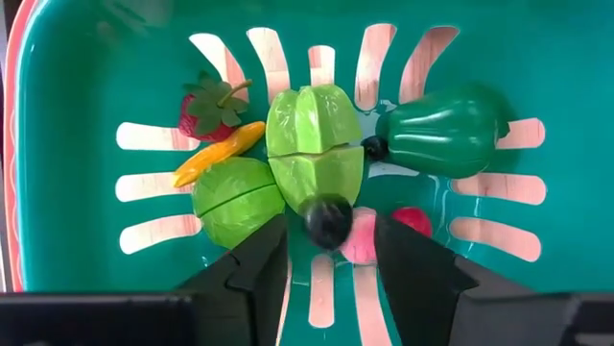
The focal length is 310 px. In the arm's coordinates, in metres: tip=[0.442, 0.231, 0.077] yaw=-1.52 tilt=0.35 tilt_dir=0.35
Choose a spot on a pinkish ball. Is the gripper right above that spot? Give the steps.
Pinkish ball: at (362, 238)
Going straight down, the gripper lands at: (338, 224)
Offset right in the picture ≈ 0.010 m
Offset up in the picture ≈ -0.011 m
Picture right, in the arm's axes = (cos(yaw), sin(yaw)) = (cos(-1.52), sin(-1.52)) = (0.051, -0.999)
Picture up, in the arm's axes = (-sin(yaw), cos(yaw)) = (0.999, 0.051)
Move = offset right × picture right + offset up × picture up = 0.010 × (0.051, -0.999) + (-0.011) × (0.999, 0.051) = (-0.010, -0.011) m
Goal = tip + move = (0.442, 0.231) + (-0.010, -0.011) = (0.432, 0.220) m
Distance to move = √((-0.010)² + (-0.011)²) = 0.015 m
Lined up (within 0.02 m)? 0.015 < 0.02, so yes
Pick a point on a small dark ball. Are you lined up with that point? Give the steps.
Small dark ball: at (327, 220)
Going straight down, the gripper lands at: (338, 224)
Offset right in the picture ≈ -0.004 m
Offset up in the picture ≈ 0.001 m
Picture right, in the arm's axes = (cos(yaw), sin(yaw)) = (cos(-1.52), sin(-1.52)) = (0.051, -0.999)
Picture up, in the arm's axes = (-sin(yaw), cos(yaw)) = (0.999, 0.051)
Move = offset right × picture right + offset up × picture up = -0.004 × (0.051, -0.999) + 0.001 × (0.999, 0.051) = (0.001, 0.004) m
Goal = tip + move = (0.442, 0.231) + (0.001, 0.004) = (0.443, 0.235) m
Distance to move = √(0.001² + 0.004²) = 0.004 m
Lined up (within 0.02 m)? 0.004 < 0.02, so yes
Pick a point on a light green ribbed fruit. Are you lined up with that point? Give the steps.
Light green ribbed fruit: at (317, 144)
Going straight down, the gripper lands at: (338, 224)
Offset right in the picture ≈ -0.008 m
Offset up in the picture ≈ 0.032 m
Picture right, in the arm's axes = (cos(yaw), sin(yaw)) = (cos(-1.52), sin(-1.52)) = (0.051, -0.999)
Picture up, in the arm's axes = (-sin(yaw), cos(yaw)) = (0.999, 0.051)
Move = offset right × picture right + offset up × picture up = -0.008 × (0.051, -0.999) + 0.032 × (0.999, 0.051) = (0.032, 0.010) m
Goal = tip + move = (0.442, 0.231) + (0.032, 0.010) = (0.474, 0.241) m
Distance to move = √(0.032² + 0.010²) = 0.034 m
Lined up (within 0.02 m)? 0.034 ≥ 0.02, so no
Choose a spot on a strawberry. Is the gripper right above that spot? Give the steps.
Strawberry: at (207, 110)
Going straight down, the gripper lands at: (338, 224)
Offset right in the picture ≈ -0.071 m
Offset up in the picture ≈ 0.055 m
Picture right, in the arm's axes = (cos(yaw), sin(yaw)) = (cos(-1.52), sin(-1.52)) = (0.051, -0.999)
Picture up, in the arm's axes = (-sin(yaw), cos(yaw)) = (0.999, 0.051)
Move = offset right × picture right + offset up × picture up = -0.071 × (0.051, -0.999) + 0.055 × (0.999, 0.051) = (0.051, 0.074) m
Goal = tip + move = (0.442, 0.231) + (0.051, 0.074) = (0.493, 0.305) m
Distance to move = √(0.051² + 0.074²) = 0.090 m
Lined up (within 0.02 m)? 0.090 ≥ 0.02, so no
